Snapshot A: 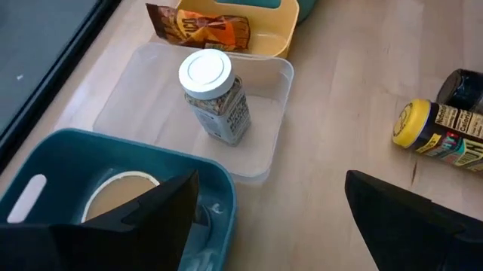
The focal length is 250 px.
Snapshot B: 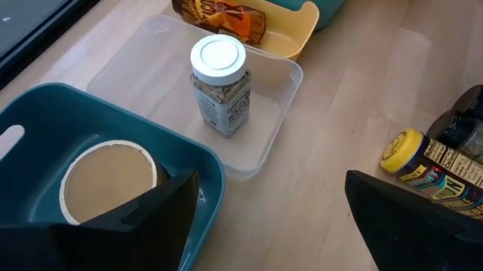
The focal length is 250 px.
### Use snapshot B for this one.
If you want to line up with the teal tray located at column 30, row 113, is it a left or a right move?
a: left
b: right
a

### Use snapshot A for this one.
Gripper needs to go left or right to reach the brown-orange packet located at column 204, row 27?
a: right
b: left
b

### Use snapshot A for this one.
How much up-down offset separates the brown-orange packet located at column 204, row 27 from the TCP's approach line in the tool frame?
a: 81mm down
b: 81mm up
b

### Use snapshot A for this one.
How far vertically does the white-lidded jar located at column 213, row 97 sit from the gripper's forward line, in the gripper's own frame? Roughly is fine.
17mm up

